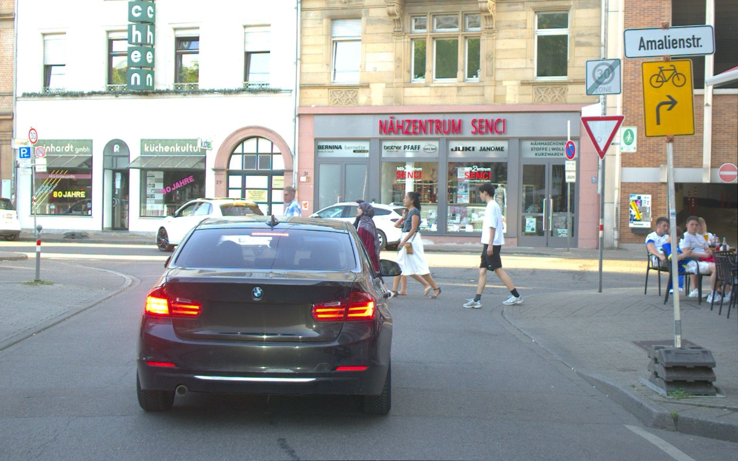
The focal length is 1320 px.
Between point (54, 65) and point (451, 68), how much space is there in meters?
15.0

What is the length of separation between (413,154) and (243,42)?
7.58 meters

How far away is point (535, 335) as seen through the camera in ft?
52.6

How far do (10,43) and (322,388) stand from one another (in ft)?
147

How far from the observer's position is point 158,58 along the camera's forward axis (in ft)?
154

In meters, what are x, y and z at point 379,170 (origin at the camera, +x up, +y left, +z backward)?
(1.87, -0.46, -44.90)

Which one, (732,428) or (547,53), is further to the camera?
(547,53)

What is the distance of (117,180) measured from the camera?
48.9m

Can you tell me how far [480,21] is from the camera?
144 feet

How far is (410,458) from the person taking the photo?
797 centimetres

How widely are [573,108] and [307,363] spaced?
34829 mm

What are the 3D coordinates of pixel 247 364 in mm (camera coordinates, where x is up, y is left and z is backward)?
(-882, 761, -8428)

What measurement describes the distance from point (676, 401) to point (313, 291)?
3410mm

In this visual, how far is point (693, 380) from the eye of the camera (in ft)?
33.9

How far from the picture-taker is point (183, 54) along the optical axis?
47.7 m

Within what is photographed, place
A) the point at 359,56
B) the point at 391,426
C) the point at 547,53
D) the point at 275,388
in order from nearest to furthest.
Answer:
the point at 275,388 < the point at 391,426 < the point at 547,53 < the point at 359,56

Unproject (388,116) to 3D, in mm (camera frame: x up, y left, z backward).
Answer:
(3679, -739, -44729)

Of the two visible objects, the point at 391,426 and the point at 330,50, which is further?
the point at 330,50

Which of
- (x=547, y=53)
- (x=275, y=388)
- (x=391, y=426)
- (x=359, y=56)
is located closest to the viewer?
(x=275, y=388)

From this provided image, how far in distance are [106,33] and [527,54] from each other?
1608cm

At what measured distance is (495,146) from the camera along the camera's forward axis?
43505mm

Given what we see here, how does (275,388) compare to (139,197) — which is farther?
(139,197)

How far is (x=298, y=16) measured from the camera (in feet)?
151
